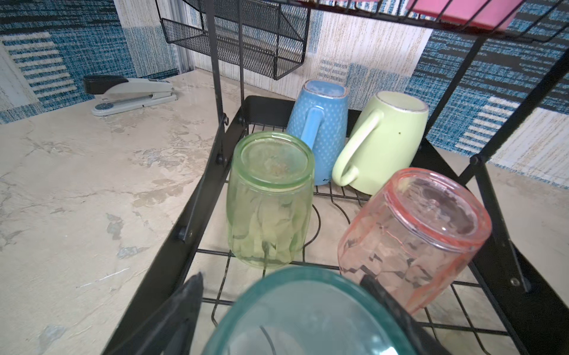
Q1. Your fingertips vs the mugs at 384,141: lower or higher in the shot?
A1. In the shot, the fingertips appear lower than the mugs at 384,141.

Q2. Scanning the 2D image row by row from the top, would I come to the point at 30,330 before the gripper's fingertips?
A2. No.

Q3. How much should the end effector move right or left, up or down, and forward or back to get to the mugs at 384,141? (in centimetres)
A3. To get to the mugs at 384,141: 11.3 centimeters right, 2.1 centimeters up and 15.3 centimeters forward.

